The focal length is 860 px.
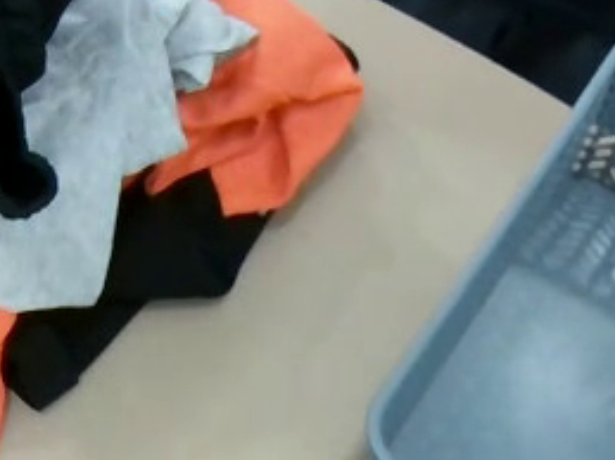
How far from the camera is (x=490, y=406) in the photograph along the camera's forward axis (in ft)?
1.575

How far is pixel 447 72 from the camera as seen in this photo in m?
0.615

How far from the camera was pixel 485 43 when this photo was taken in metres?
0.839

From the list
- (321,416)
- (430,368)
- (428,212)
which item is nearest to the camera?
(430,368)

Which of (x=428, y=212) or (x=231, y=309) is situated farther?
(x=428, y=212)

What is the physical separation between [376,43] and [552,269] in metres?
0.212

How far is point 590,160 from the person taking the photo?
0.554 meters

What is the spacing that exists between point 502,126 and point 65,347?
1.075 feet

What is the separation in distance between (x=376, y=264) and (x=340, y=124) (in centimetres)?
8.8

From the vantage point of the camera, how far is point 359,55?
0.617 m

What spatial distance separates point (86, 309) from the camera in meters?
0.485

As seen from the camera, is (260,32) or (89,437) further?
(260,32)

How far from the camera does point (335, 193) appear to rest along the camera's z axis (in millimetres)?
553

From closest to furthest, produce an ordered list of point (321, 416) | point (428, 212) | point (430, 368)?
point (430, 368)
point (321, 416)
point (428, 212)

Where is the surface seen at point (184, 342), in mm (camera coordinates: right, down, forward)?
(-71, 64, 494)

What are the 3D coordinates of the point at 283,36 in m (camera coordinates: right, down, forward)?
(-0.014, -0.115, 0.506)

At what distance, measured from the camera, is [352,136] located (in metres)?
0.577

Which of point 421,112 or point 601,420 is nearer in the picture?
point 601,420

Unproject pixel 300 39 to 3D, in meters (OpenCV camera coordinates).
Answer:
(-0.004, -0.114, 0.509)

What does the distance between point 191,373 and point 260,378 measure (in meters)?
0.039

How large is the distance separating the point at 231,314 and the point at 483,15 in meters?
0.455

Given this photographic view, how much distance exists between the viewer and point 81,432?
46.1 cm

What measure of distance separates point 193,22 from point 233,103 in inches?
2.15
